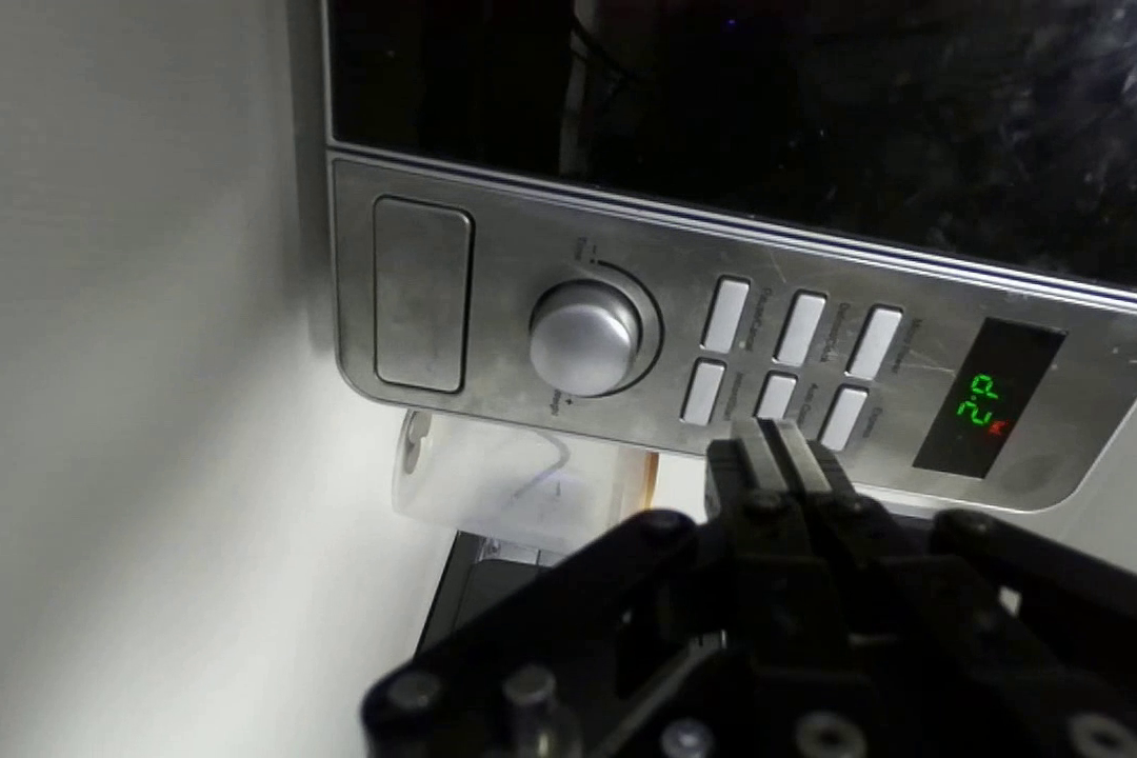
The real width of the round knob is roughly 3.0 centimeters.
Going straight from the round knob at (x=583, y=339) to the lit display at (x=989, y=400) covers 12.2 centimeters.
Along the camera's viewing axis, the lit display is 23.0 centimeters out.
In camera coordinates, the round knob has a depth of 21.2 centimeters.
